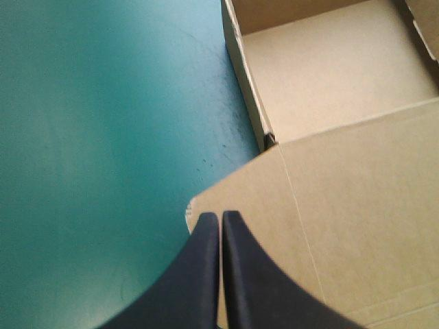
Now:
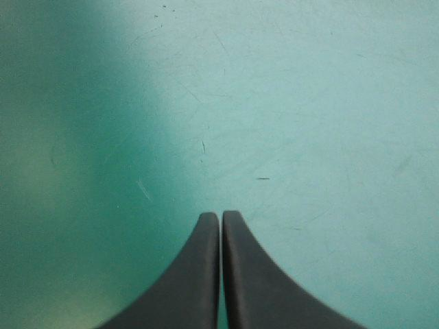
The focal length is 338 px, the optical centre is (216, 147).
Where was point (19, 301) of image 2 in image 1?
out of view
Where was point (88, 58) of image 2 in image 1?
[148, 210]
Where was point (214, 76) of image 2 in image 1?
hidden
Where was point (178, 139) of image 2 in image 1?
hidden
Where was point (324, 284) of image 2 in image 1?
out of view
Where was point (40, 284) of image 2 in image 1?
out of view
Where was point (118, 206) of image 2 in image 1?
out of view
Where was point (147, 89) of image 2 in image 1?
hidden
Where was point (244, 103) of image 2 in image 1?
hidden
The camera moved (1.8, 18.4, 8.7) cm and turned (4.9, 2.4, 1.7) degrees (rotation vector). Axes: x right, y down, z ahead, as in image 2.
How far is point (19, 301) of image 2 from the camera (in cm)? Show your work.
Same point in image 1: out of view, so can't triangulate
Depth by eye ≈ 22.1 cm
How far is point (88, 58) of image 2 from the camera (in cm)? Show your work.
Same point in image 1: (148, 210)
Lens distortion: small
Corrected for the turn = (148, 210) rotated by (-4.9, -2.4, -1.7) degrees = (134, 244)
Parallax in y = 244 − 58 = 186 px
Pixels from centre = 244 − 147 = 97 px
Depth = (focal length × move down − pixels from centre × move ahead) ÷ parallax = (338 × 18.4 − 97 × 8.7) ÷ 186 = (6219.2 − 843.9) ÷ 186 = 5375.3 ÷ 186 = 28.9 cm
